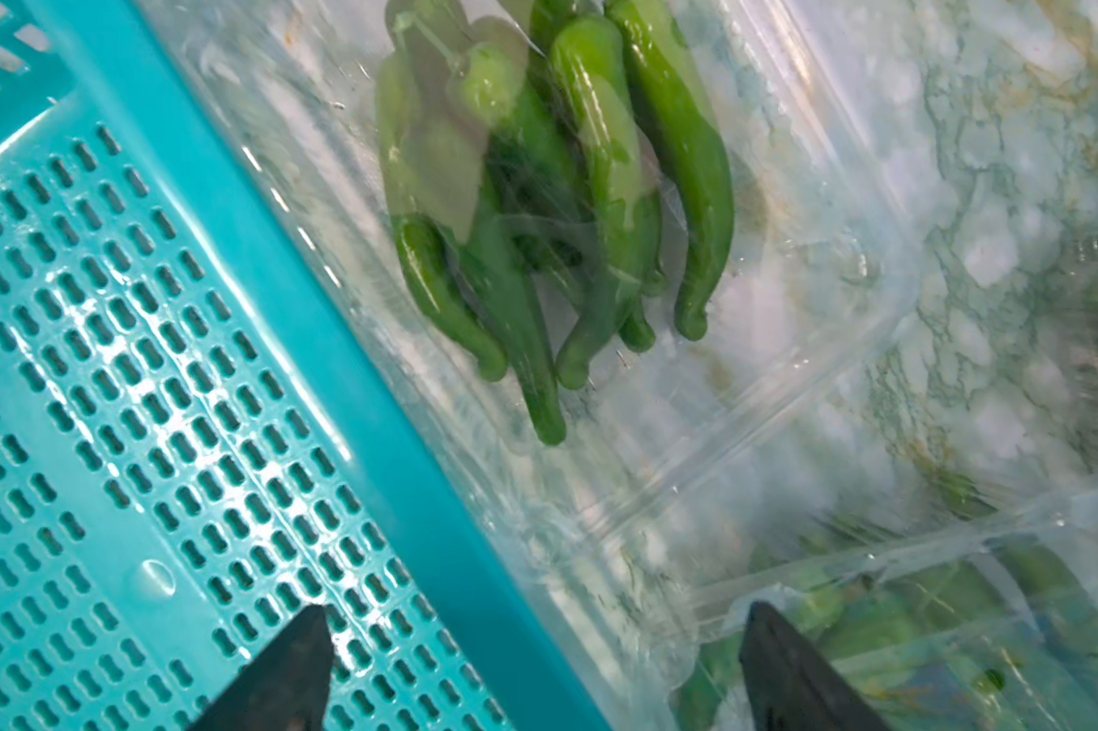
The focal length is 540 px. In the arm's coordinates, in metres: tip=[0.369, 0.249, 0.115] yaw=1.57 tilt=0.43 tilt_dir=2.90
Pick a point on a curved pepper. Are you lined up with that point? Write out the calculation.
Curved pepper: at (586, 50)
Where the gripper would land: (519, 610)
Gap right in the picture ≈ 0.021 m
Gap up in the picture ≈ 0.116 m
Picture right, in the arm's axes = (cos(yaw), sin(yaw)) = (cos(1.57), sin(1.57)) = (0.001, 1.000)
Picture up, in the arm's axes = (-sin(yaw), cos(yaw)) = (-1.000, 0.001)
Move = gap right * picture right + gap up * picture up = 0.021 * (0.001, 1.000) + 0.116 * (-1.000, 0.001) = (-0.116, 0.021) m
Target = tip + move = (0.369, 0.249) + (-0.116, 0.021) = (0.253, 0.270) m
Length of the move = sqrt((-0.116)^2 + 0.021^2) = 0.118 m
Lined up (within 0.02 m)? 0.118 >= 0.02, so no
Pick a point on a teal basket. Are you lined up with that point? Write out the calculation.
Teal basket: at (67, 442)
Where the gripper would land: (519, 610)
Gap right in the picture ≈ -0.143 m
Gap up in the picture ≈ 0.011 m
Picture right, in the arm's axes = (cos(yaw), sin(yaw)) = (cos(1.57), sin(1.57)) = (0.001, 1.000)
Picture up, in the arm's axes = (-sin(yaw), cos(yaw)) = (-1.000, 0.001)
Move = gap right * picture right + gap up * picture up = -0.143 * (0.001, 1.000) + 0.011 * (-1.000, 0.001) = (-0.011, -0.143) m
Target = tip + move = (0.369, 0.249) + (-0.011, -0.143) = (0.358, 0.106) m
Length of the move = sqrt((-0.011)^2 + (-0.143)^2) = 0.143 m
Lined up (within 0.02 m)? 0.143 >= 0.02, so no
